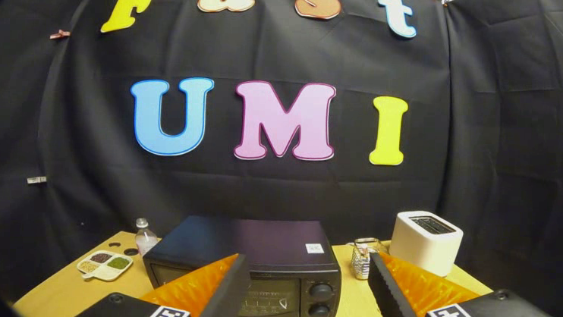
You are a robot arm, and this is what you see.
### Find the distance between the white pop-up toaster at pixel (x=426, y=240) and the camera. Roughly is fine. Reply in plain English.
Relative to the camera, the white pop-up toaster at pixel (x=426, y=240) sits at a depth of 49 cm.

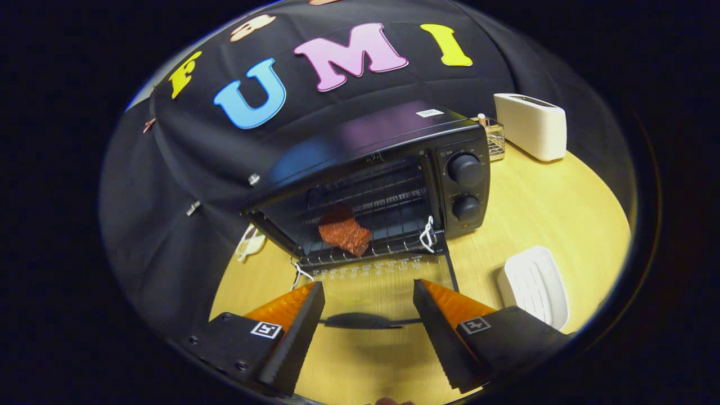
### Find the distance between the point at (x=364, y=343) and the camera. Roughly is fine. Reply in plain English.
Relative to the camera, the point at (x=364, y=343) sits at a depth of 19 cm.

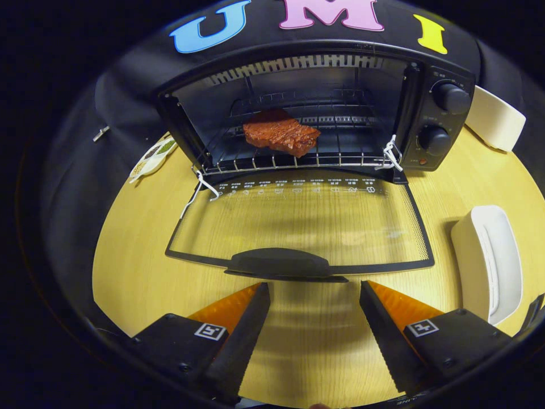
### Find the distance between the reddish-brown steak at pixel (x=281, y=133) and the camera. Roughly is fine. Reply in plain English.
Relative to the camera, the reddish-brown steak at pixel (x=281, y=133) sits at a depth of 17 cm.

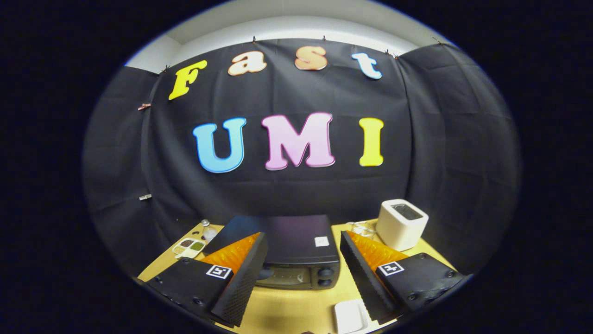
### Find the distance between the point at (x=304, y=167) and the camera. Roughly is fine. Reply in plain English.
Relative to the camera, the point at (x=304, y=167) sits at a depth of 81 cm.

